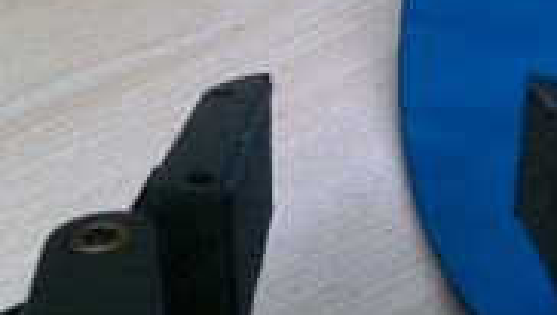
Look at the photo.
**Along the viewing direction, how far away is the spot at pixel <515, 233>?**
About 0.145 metres from the camera.

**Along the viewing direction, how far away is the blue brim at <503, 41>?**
About 0.166 metres from the camera.

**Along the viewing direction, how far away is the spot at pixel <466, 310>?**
About 0.140 metres from the camera.

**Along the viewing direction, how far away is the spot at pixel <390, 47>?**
About 0.174 metres from the camera.

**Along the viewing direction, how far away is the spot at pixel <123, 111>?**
About 0.173 metres from the camera.

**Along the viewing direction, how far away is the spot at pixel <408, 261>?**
About 0.146 metres from the camera.

